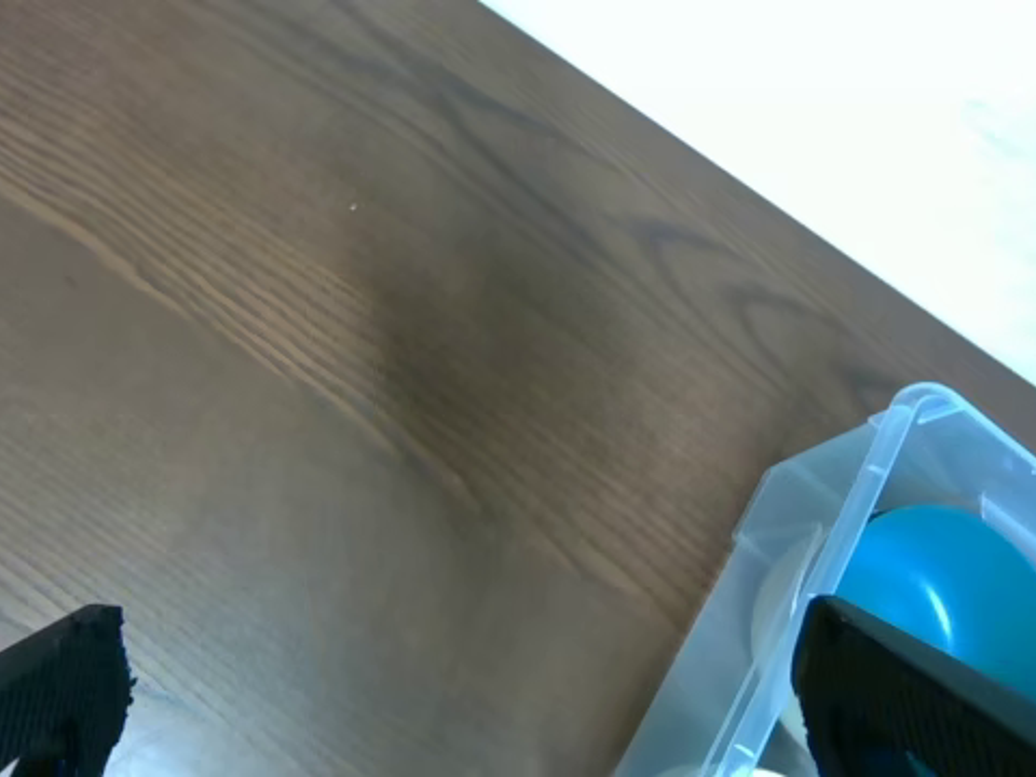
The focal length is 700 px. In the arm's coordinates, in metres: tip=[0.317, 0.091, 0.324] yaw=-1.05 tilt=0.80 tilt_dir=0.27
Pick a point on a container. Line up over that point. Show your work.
Container: pixel (929, 454)
Spot straight below the gripper: (298, 617)
Error right in the image ≈ 0.349 m
Error up in the image ≈ 0.094 m
Image right, in the arm's axes = (cos(yaw), sin(yaw)) = (cos(-1.05), sin(-1.05)) = (0.498, -0.867)
Image up, in the arm's axes = (-sin(yaw), cos(yaw)) = (0.867, 0.498)
Move = error right · image right + error up · image up = 0.349 · (0.498, -0.867) + 0.094 · (0.867, 0.498) = (0.255, -0.256) m
New position = tip + move = (0.317, 0.091) + (0.255, -0.256) = (0.572, -0.165) m
Distance to move = √(0.255² + (-0.256)²) = 0.361 m
Already lined up (within 0.02 m)? 0.361 ≥ 0.02, so no
